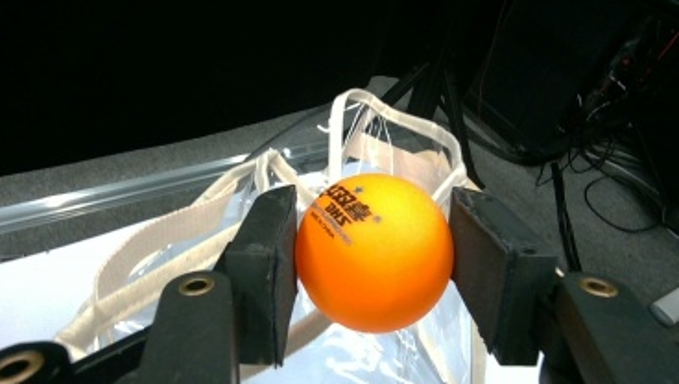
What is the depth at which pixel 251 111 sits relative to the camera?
4.514ft

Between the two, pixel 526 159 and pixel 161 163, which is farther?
pixel 526 159

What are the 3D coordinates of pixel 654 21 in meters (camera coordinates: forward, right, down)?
(1.425, 1.125, -0.611)

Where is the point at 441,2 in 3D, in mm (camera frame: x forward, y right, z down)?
(1282, 328, -606)

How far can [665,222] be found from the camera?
1427 millimetres

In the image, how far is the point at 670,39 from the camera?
145.0 cm

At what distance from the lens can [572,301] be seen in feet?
0.202

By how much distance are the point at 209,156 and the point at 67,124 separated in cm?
39.9

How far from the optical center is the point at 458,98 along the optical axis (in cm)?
145.1

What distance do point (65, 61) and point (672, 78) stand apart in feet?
6.296

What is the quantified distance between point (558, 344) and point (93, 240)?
1.334 feet

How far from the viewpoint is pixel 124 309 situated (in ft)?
0.474

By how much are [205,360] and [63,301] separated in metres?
0.359

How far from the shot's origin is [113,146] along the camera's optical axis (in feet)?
3.877

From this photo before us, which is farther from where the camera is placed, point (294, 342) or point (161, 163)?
point (161, 163)

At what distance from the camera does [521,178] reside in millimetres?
1532

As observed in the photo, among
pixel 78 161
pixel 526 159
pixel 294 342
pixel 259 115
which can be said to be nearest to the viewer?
pixel 294 342

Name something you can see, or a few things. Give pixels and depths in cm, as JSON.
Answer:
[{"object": "orange ball", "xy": [375, 252], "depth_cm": 7.1}, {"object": "bag", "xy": [384, 362], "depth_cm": 33.2}]
